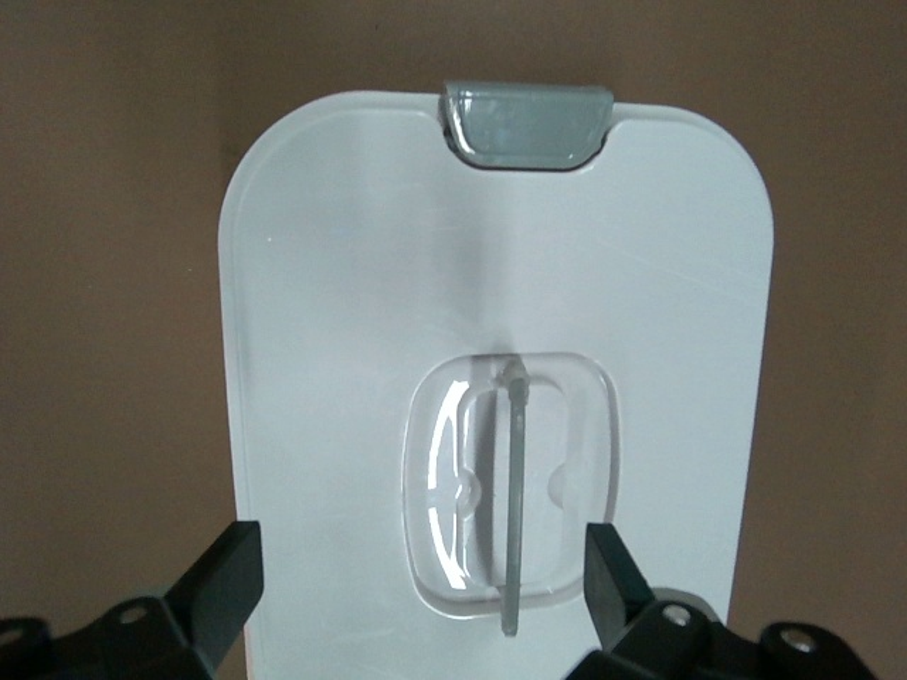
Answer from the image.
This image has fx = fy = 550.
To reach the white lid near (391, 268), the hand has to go left.
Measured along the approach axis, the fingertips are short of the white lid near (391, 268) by 6.1 centimetres.
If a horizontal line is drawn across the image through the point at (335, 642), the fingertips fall above it.
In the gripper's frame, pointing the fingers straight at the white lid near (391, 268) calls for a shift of 1.6 centimetres left and 8.8 centimetres up.
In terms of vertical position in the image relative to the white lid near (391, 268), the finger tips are further down.
